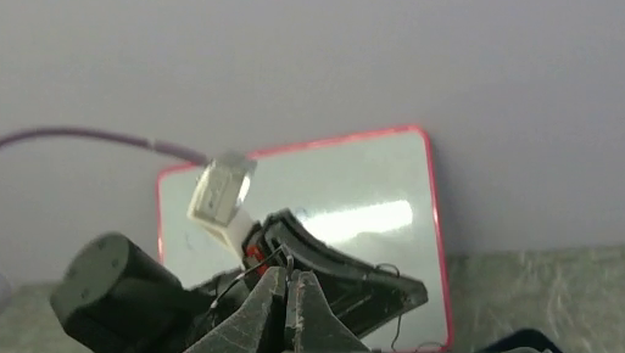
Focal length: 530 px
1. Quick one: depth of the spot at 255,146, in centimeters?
77 centimeters.
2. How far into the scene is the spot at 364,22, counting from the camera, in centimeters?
63 centimeters.
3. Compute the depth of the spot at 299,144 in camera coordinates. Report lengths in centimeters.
75 centimeters.
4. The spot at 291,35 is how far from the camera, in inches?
26 inches.
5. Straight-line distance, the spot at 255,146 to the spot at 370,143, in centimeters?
17 centimeters.
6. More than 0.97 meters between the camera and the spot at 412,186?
Nope.
